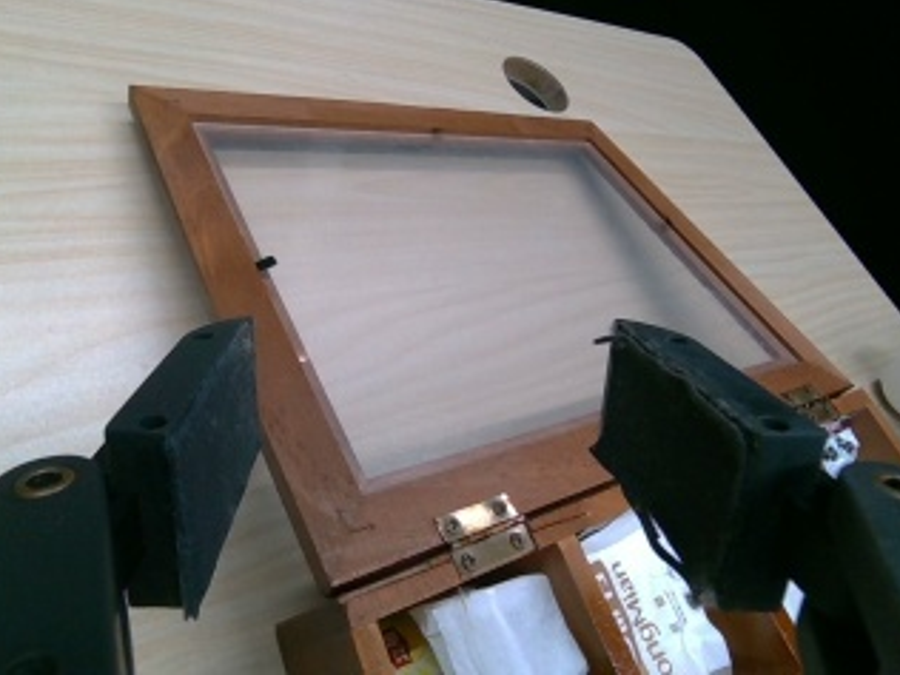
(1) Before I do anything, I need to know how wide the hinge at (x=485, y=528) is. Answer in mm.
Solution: around 15 millimeters
